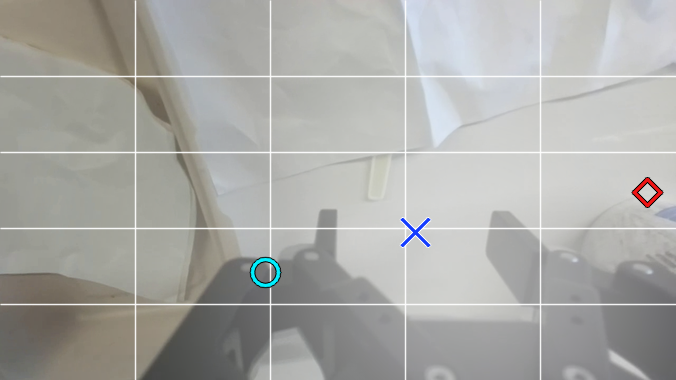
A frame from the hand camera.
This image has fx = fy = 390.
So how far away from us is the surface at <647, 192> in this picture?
Roughly 21.2 cm.
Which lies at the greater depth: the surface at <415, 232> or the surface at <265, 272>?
The more distant is the surface at <415, 232>.
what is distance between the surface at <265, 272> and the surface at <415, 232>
12.6 cm
